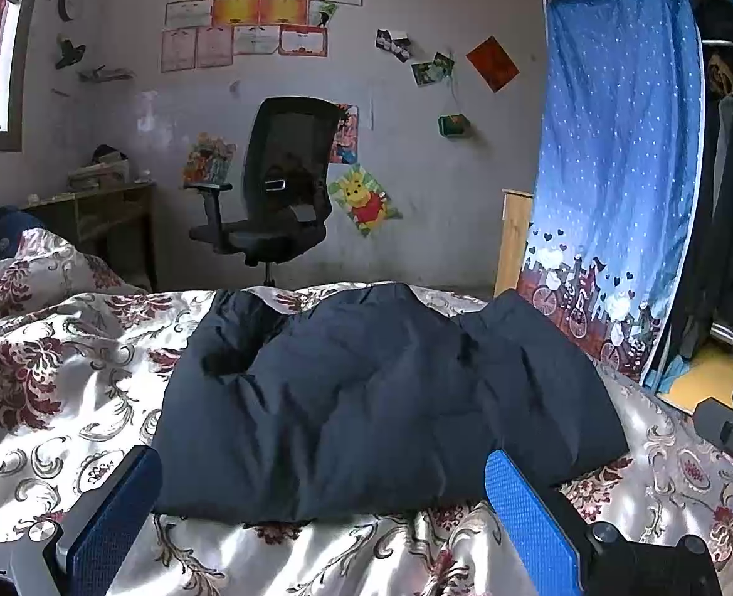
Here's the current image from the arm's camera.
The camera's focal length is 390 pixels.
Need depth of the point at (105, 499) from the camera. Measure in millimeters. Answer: 66
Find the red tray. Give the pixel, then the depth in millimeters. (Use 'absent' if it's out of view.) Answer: absent
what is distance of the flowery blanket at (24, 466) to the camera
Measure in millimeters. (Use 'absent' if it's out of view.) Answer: 240
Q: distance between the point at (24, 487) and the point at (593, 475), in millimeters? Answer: 605
